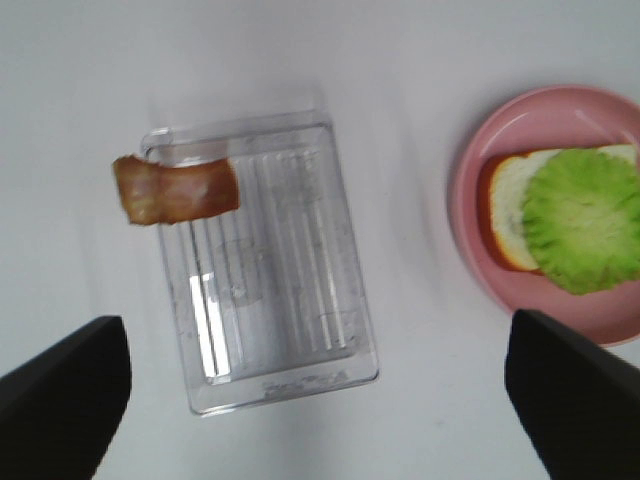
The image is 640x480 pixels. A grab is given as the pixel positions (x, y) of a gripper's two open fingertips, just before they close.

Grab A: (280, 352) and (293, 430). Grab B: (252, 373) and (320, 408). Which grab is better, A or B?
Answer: A

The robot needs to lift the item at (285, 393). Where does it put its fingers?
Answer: [[290, 365], [296, 413]]

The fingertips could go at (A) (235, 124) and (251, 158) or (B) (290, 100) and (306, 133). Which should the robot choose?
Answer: A

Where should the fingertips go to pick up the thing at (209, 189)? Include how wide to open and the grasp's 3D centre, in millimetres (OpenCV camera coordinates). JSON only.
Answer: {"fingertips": [[222, 117], [235, 165]], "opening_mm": 37, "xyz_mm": [-67, -57, 370]}

